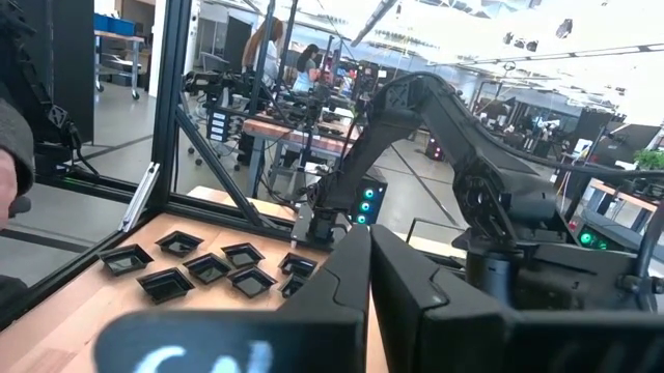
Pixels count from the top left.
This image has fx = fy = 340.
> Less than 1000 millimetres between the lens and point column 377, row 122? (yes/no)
yes
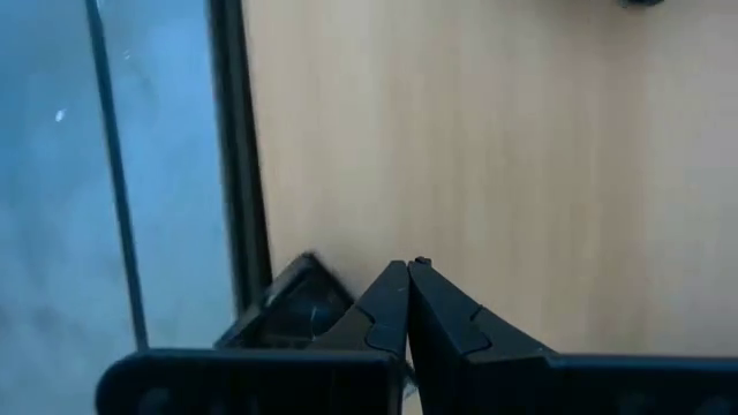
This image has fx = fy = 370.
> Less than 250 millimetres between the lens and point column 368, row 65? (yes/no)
yes
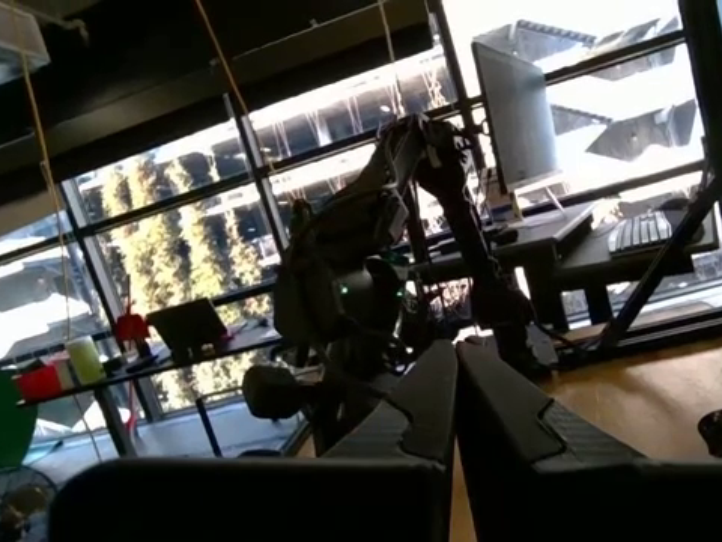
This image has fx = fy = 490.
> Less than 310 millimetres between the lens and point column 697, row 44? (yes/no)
no
